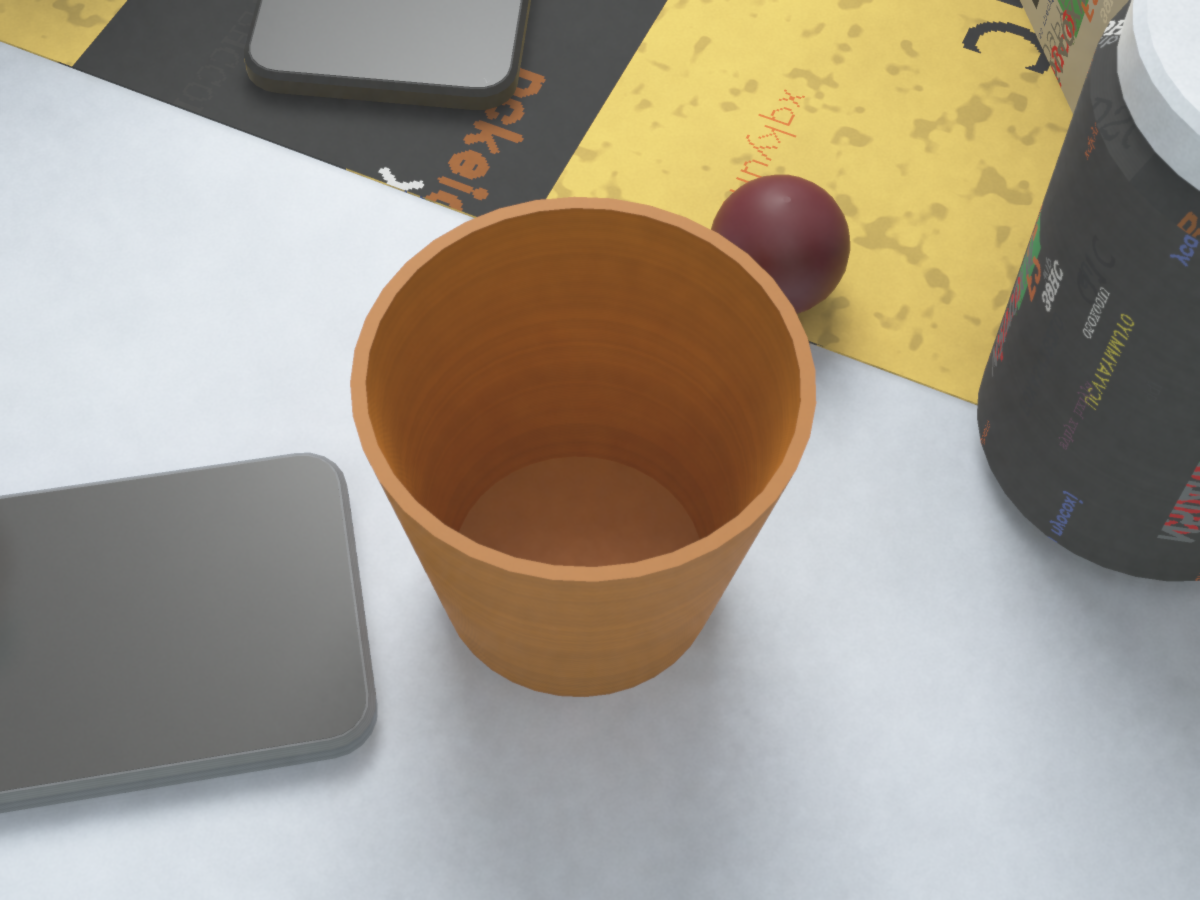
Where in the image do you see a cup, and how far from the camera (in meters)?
[582, 430], 0.433 meters

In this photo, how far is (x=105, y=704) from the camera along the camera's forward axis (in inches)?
15.67

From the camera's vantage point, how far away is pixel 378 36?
50.4 cm

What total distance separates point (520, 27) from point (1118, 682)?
0.774 ft

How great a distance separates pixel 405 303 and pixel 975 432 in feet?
0.502

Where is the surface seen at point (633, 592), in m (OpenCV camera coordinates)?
(0.006, 0.027, 0.346)

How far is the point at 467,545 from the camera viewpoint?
340 mm

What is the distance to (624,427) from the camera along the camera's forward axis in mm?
430

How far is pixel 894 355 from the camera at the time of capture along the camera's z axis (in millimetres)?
462

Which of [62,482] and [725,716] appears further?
[62,482]

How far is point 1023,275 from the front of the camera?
1.323ft

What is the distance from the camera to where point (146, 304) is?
0.465m

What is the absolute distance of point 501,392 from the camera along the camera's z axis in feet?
1.366

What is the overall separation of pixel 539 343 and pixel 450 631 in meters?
0.068

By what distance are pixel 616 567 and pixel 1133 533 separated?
0.441 feet

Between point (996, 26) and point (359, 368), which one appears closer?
point (359, 368)

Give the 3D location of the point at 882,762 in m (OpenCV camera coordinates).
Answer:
(0.061, 0.068, 0.404)

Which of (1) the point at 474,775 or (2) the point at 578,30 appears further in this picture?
(2) the point at 578,30
